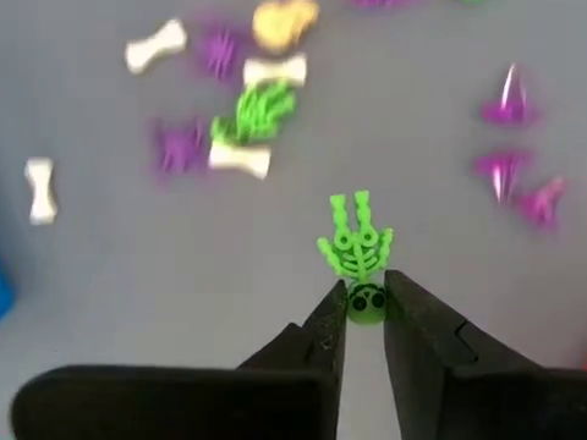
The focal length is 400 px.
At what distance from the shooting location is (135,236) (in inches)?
7.03

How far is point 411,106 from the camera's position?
0.517 ft

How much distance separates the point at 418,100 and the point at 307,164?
0.169ft

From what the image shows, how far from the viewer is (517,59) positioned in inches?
5.92

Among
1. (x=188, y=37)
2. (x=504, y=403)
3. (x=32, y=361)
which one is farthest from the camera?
(x=32, y=361)

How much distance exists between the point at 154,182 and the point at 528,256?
0.540 feet

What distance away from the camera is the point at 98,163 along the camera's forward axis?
0.173 m

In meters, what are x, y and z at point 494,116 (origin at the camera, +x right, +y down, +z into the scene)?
(0.081, -0.042, 0.154)

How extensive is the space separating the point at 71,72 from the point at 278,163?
0.092m

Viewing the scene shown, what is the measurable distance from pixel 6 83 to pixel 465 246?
20.5 centimetres

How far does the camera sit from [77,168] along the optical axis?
0.572 feet

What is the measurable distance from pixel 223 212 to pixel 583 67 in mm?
157

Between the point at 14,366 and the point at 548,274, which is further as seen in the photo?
the point at 14,366

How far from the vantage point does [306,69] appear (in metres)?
0.157

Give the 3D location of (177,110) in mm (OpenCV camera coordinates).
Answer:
(-47, -45, 166)

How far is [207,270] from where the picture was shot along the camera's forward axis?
0.587 ft

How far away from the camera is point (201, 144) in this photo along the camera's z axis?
0.167m

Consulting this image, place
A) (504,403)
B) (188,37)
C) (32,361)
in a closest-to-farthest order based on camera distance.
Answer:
1. (504,403)
2. (188,37)
3. (32,361)

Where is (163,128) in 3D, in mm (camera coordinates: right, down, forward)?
(-54, -38, 168)

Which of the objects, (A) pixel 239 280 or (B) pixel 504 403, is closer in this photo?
(B) pixel 504 403

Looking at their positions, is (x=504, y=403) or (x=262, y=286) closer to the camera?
(x=504, y=403)

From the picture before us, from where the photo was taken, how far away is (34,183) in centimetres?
17.4

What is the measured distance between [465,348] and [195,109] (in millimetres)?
140
